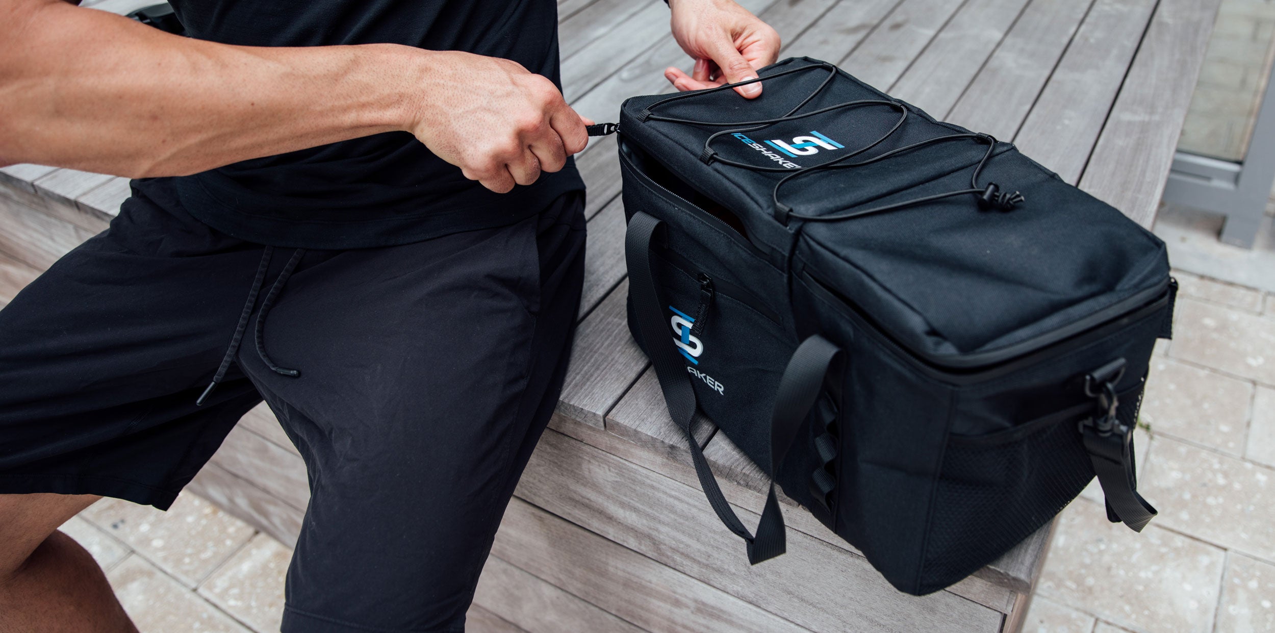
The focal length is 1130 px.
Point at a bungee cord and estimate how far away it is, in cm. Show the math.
Position in the image: (787, 212)
Edge pixels: (641, 112), (1020, 193)
Size in pixels = sqrt((1020 - 641)**2 + (193 - 112)**2) = 388 px
Physical size ~ 23.9 cm
Distance = focal length * physical size / size in pixels = 1130 * 23.9 / 388 = 69.6 cm
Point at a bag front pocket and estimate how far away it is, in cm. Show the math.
Position in the image: (1002, 490)
Edge pixels: (922, 573), (1092, 408)
Size in pixels = sqrt((1092 - 922)**2 + (573 - 408)**2) = 237 px
Physical size ~ 14.2 cm
Distance = focal length * physical size / size in pixels = 1130 * 14.2 / 237 = 67.7 cm
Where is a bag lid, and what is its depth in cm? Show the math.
Position in the image: (907, 247)
Edge pixels: (628, 101), (1140, 304)
Size in pixels = sqrt((1140 - 628)**2 + (304 - 101)**2) = 551 px
Physical size ~ 33.8 cm
Distance = focal length * physical size / size in pixels = 1130 * 33.8 / 551 = 69.3 cm
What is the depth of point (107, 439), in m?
0.86
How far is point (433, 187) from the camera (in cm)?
84.9
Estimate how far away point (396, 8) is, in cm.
81.1
